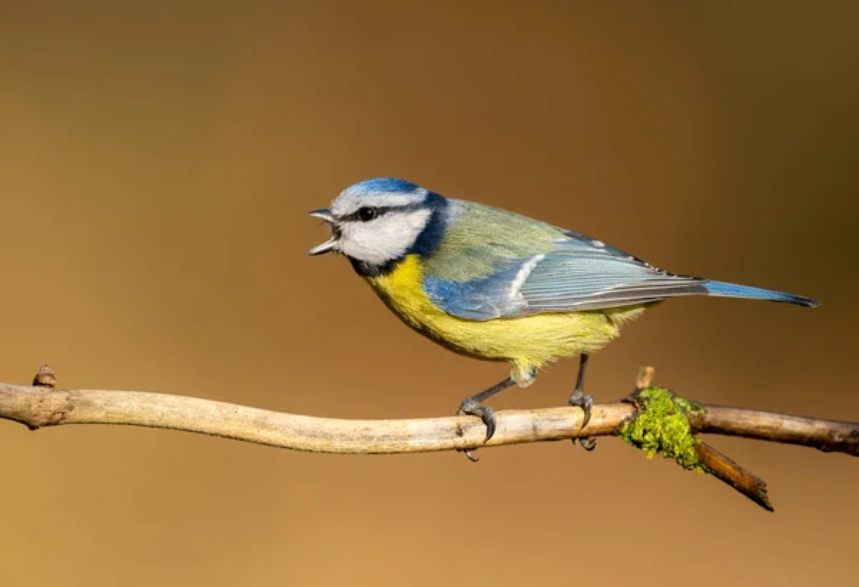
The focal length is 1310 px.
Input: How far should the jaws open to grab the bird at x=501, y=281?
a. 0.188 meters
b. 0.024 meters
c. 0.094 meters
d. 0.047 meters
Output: d.
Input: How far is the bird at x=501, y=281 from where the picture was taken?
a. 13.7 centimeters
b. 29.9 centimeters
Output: b.
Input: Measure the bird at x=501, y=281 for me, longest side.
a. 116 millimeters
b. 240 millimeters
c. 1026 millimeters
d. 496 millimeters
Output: a.
